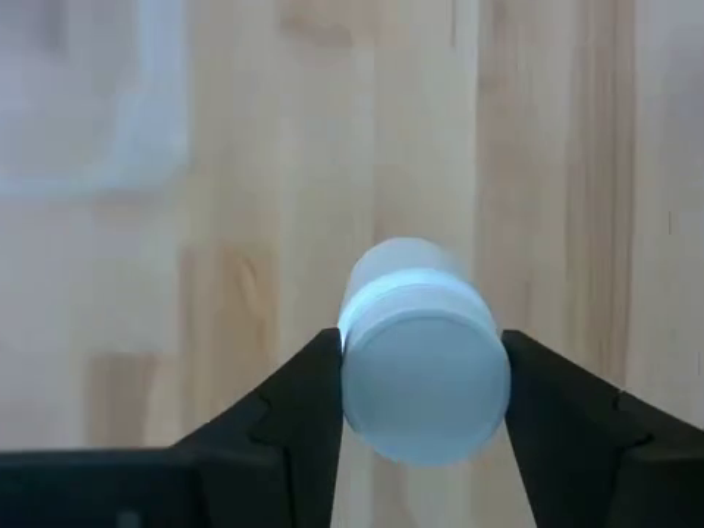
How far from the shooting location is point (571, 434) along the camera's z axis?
0.231 feet

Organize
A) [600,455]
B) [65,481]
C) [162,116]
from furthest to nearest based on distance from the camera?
[162,116] → [600,455] → [65,481]

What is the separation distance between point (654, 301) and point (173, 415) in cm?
24.6

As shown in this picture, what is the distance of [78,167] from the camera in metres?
0.218

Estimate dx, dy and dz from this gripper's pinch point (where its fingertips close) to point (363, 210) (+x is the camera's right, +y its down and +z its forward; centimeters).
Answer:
(-1.1, -4.6, 11.8)

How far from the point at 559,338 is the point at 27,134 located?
26.6 centimetres

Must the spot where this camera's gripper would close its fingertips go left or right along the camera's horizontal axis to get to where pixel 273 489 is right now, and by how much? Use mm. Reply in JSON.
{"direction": "left", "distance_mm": 26}

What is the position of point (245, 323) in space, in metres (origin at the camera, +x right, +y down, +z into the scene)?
(-0.050, 0.028, 0.226)

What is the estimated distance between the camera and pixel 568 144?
0.230 metres

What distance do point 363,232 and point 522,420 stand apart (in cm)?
14.9

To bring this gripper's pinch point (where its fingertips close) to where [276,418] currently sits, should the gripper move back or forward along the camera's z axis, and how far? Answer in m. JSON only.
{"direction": "back", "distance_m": 0.042}

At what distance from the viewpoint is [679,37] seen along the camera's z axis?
0.227 metres

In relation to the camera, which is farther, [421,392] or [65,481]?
[421,392]

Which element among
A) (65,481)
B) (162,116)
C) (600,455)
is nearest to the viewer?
(65,481)

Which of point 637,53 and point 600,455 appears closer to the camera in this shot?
point 600,455

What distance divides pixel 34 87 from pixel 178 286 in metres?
0.106

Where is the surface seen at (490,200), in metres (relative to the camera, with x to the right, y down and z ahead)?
(0.068, -0.031, 0.230)

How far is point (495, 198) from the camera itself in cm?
23.0

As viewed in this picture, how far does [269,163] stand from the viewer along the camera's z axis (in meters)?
0.222

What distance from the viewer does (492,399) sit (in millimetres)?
94

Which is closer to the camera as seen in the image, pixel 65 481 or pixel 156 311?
pixel 65 481

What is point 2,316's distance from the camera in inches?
8.71

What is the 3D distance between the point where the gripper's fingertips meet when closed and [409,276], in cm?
1.8

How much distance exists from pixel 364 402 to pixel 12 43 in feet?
0.740

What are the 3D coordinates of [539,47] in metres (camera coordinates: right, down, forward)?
(0.091, -0.105, 0.226)

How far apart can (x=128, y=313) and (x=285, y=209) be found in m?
0.087

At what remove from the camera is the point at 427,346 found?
0.308 ft
